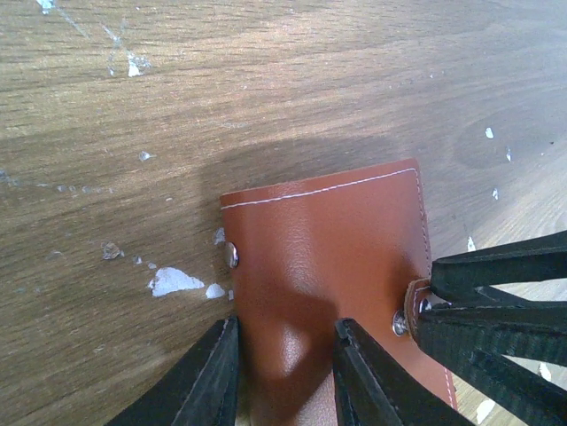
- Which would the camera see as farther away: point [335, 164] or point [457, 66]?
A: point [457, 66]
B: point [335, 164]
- A
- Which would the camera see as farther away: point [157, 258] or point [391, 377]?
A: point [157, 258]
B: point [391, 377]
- A
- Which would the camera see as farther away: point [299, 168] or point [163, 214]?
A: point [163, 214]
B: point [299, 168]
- B
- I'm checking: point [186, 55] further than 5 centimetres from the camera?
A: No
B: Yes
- B
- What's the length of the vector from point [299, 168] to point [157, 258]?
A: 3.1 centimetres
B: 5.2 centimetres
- B
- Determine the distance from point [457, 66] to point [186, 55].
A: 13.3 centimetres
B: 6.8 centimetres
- A
